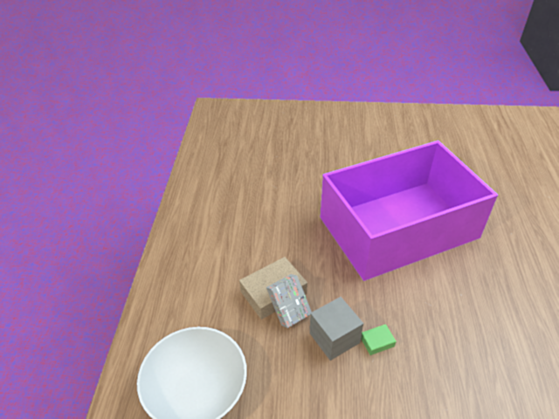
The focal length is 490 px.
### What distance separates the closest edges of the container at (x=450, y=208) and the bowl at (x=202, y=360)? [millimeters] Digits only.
275

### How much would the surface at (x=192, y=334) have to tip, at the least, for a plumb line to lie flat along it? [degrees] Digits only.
22

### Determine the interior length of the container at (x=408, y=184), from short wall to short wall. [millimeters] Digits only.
259

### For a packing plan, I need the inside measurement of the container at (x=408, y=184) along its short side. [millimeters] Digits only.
173

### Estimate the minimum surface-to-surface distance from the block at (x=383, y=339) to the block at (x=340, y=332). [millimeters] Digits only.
5

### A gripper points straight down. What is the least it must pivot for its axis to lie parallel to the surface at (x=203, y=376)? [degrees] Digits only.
90

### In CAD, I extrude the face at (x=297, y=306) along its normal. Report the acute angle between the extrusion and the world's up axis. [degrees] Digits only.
50

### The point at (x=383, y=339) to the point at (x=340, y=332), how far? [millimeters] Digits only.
87

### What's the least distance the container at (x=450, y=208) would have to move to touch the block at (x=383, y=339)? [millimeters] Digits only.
107

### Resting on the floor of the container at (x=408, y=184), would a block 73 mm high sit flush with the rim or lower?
yes

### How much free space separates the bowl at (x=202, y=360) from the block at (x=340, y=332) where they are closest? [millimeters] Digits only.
126

